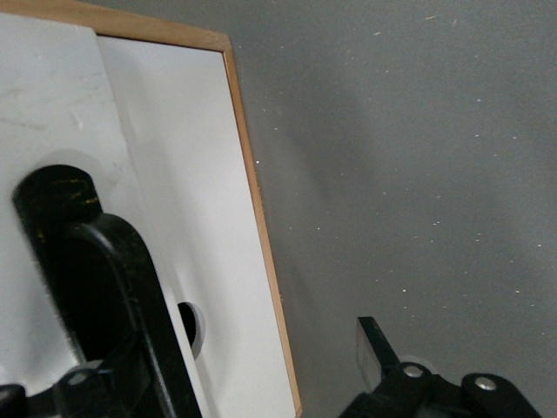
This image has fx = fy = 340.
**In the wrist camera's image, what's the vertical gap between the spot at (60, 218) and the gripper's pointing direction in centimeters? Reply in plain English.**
The spot at (60, 218) is 6.2 centimeters up.

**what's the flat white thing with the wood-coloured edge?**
It looks like a white board or panel with a wooden edge.

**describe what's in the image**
A white panel with a wood-coloured border and a dark hole sits on a speckled grey surface, with a glossy black part over it at left and black gripper parts with screws along the bottom.

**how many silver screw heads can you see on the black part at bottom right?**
There are two silver screw heads there.

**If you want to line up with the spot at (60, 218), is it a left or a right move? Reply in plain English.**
Left, as far as I can tell.

